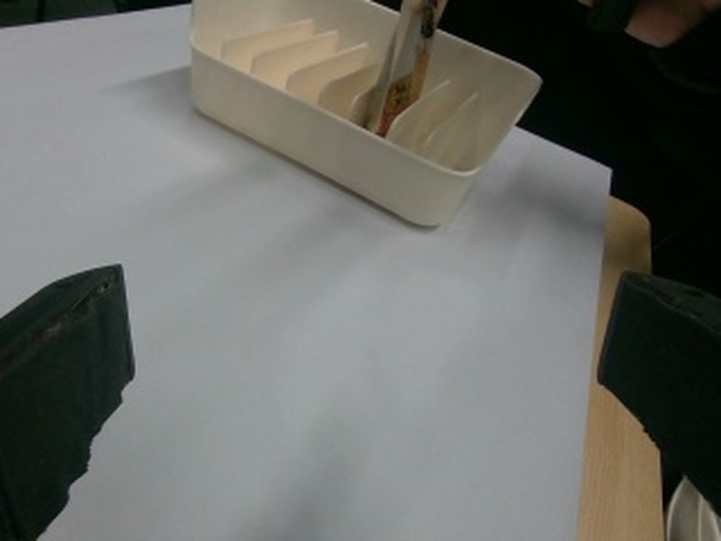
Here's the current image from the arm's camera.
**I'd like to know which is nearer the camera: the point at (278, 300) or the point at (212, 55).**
point at (278, 300)

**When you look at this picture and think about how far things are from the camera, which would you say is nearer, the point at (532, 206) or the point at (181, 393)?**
point at (181, 393)

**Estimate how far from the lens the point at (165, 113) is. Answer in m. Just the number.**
0.35

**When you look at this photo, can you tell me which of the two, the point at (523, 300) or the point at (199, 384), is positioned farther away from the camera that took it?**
point at (523, 300)

